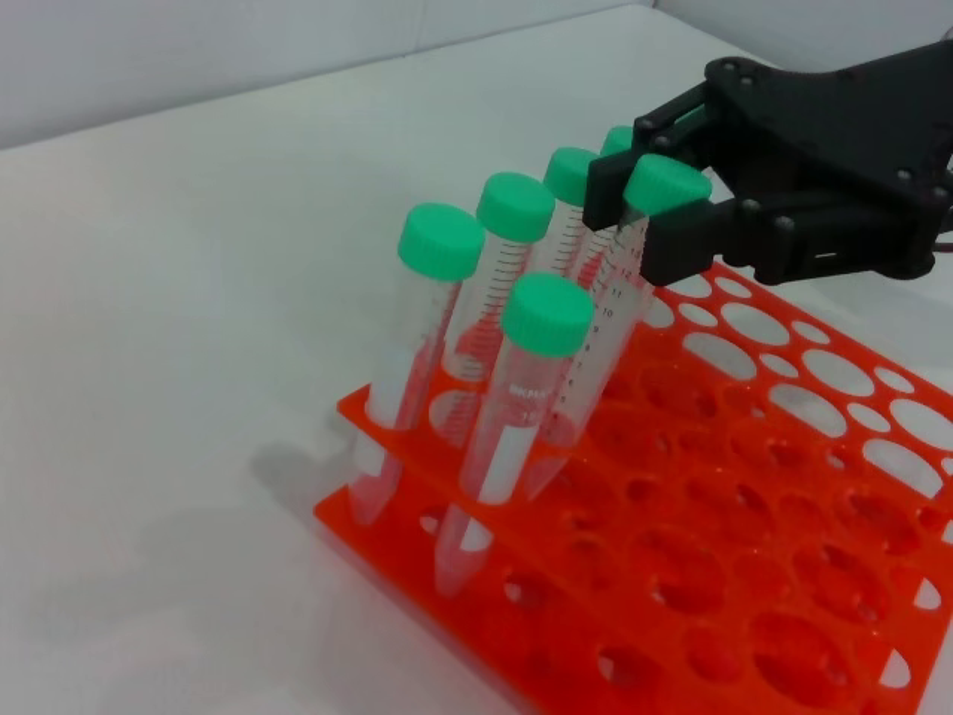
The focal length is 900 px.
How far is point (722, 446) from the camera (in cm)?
29.2
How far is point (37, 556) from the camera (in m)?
0.253
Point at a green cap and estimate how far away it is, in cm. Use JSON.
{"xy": [547, 316], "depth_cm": 20.4}
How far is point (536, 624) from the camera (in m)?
0.266
